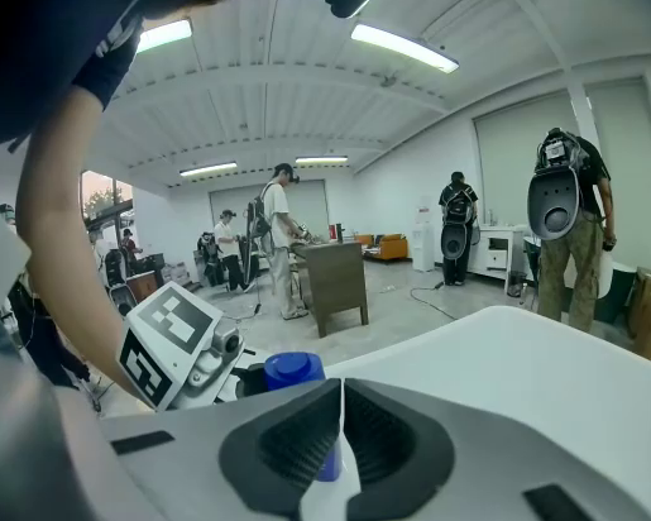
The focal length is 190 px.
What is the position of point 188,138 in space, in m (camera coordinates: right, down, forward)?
(-2.645, -2.405, 3.037)

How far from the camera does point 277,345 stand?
159.4 cm

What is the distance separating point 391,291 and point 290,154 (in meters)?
4.071

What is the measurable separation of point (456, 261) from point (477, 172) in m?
1.620

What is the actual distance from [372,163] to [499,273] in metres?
4.420

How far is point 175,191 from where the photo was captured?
464.3cm

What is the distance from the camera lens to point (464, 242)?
2.195m

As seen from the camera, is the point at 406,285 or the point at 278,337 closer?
the point at 278,337

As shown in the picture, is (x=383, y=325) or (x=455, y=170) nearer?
(x=383, y=325)

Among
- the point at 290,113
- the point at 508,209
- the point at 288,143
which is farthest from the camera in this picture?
the point at 288,143

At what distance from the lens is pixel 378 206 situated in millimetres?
5184

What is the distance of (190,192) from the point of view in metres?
4.744

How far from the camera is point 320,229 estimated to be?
543.9 cm

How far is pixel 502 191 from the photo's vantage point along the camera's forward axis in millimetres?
2211

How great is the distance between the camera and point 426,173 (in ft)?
11.576

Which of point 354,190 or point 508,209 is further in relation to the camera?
point 354,190

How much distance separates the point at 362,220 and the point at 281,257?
4.158m

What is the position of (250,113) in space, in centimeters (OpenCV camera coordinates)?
(-127.4, -249.9, 277.9)

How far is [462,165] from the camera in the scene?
2.751m

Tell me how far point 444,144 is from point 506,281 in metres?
2.716

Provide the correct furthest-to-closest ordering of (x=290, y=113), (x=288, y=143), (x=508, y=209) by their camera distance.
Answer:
(x=288, y=143) → (x=290, y=113) → (x=508, y=209)

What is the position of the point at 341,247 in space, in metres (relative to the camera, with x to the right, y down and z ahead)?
(0.137, -0.112, 1.602)

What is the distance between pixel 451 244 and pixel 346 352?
6.890ft
